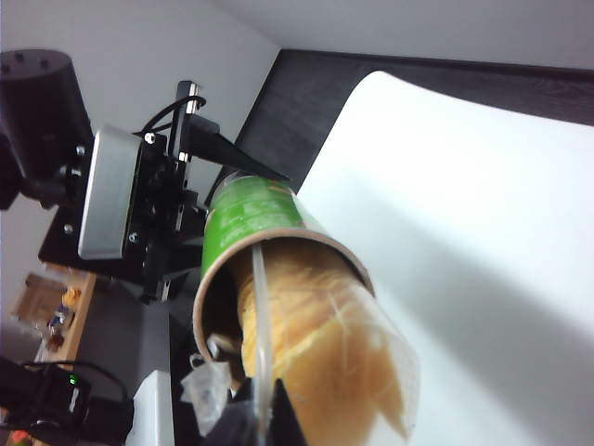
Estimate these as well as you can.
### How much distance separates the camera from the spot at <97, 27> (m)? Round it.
2.74 m

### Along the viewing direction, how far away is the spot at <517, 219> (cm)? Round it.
30 cm

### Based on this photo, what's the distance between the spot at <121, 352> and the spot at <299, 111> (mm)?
1788 mm

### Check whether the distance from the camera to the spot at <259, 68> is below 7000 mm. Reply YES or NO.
YES

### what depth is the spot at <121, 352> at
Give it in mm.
2352 mm

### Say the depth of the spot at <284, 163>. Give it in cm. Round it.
263 cm

